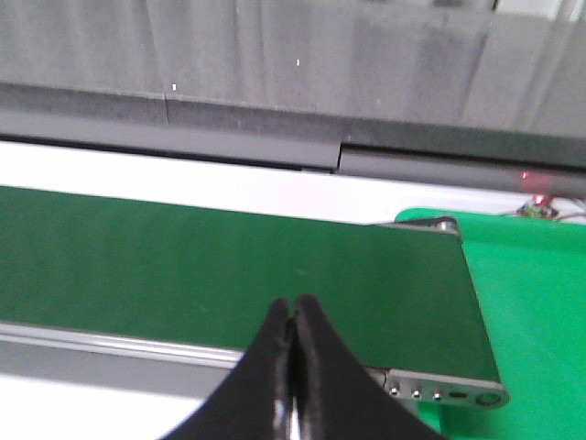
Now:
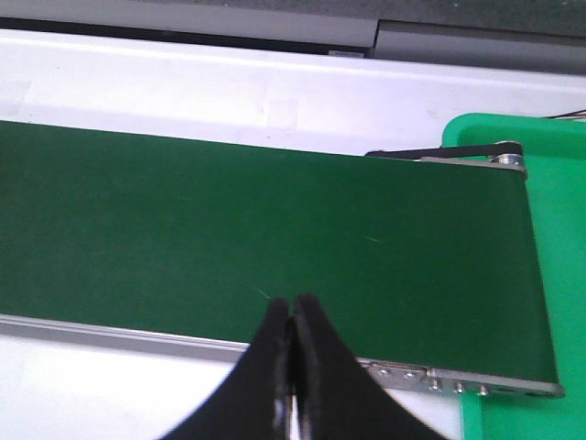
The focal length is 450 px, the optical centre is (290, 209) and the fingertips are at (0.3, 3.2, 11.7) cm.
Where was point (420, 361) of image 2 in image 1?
[382, 363]
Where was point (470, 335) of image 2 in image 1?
[423, 345]
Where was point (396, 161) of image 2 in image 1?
[356, 225]
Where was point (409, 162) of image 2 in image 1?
[367, 225]
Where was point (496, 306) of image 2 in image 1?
[443, 324]
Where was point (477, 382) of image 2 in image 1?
[431, 382]
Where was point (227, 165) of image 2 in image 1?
[211, 222]
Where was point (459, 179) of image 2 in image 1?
[408, 237]
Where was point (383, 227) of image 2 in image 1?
[347, 268]
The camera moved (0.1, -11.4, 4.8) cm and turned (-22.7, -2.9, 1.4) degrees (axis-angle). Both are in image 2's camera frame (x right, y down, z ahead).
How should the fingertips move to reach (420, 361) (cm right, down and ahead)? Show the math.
In image 1: (382, 363)
Lens distortion: small
With the camera's turn undone = (382, 363) rotated by (22.7, 2.9, -1.4) degrees = (402, 177)
Shift in y = 177 - 361 = -184 px
Pixels from centre = 177 - 209 = -32 px
Depth = (focal length × move down - pixels from centre × move ahead) / shift = (450 × (-11.4) - (-32) × 4.8) / (-184) = (-5130 - (-153.6)) / (-184) = -4976.4 / (-184) = 27.0 cm
Right of the camera = (x - centre x) × depth / focal length = (420 - 290) × 27.0 / 450 = 7.8 cm
Down from the camera = (y - centre y) × depth / focal length = (361 - 209) × 27.0 / 450 = 9.1 cm
From the fingertips = (right, down, depth) - fingertips = (7.8, 9.1, 27.0) - (0.3, 3.2, 11.7) = (7.5, 5.9, 15.3) cm
If I closed now, would that point be between the fingertips? no
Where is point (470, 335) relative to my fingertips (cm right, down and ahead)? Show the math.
In image 1: (423, 345)
Lens distortion: small
With the camera's turn undone = (423, 345) rotated by (22.7, 2.9, -1.4) degrees = (444, 160)
Shift in y = 160 - 335 = -175 px
Pixels from centre = 160 - 209 = -49 px
Depth = (focal length × move down - pixels from centre × move ahead) / shift = (450 × (-11.4) - (-49) × 4.8) / (-175) = (-5130 - (-235.2)) / (-175) = -4894.8 / (-175) = 28.0 cm
Right of the camera = (x - centre x) × depth / focal length = (470 - 290) × 28.0 / 450 = 11.2 cm
Down from the camera = (y - centre y) × depth / focal length = (335 - 209) × 28.0 / 450 = 7.8 cm
From the fingertips = (right, down, depth) - fingertips = (11.2, 7.8, 28.0) - (0.3, 3.2, 11.7) = (10.9, 4.6, 16.3) cm
If I closed now, would that point be between the fingertips? no
